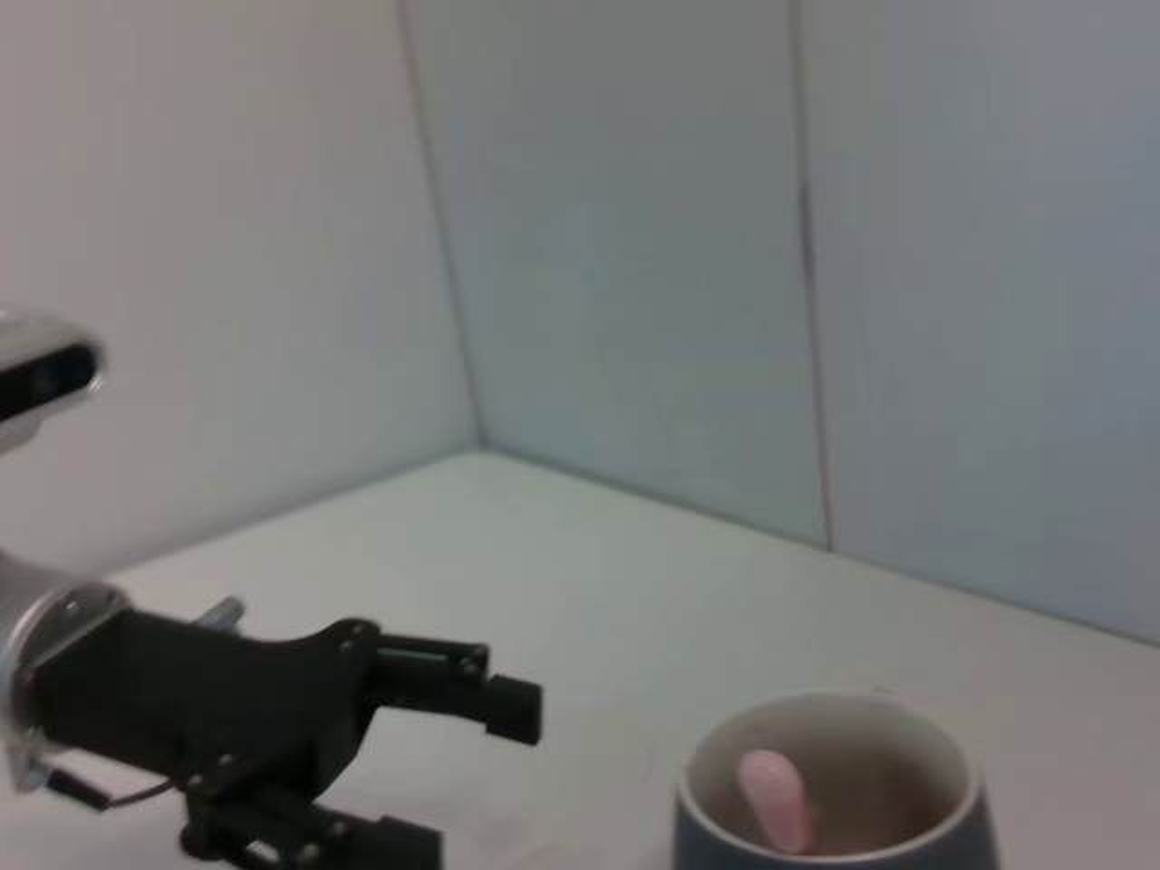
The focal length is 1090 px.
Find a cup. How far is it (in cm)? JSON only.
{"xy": [840, 809], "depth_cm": 32.0}
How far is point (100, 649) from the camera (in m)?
0.326
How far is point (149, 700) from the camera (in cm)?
31.4
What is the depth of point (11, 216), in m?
0.699
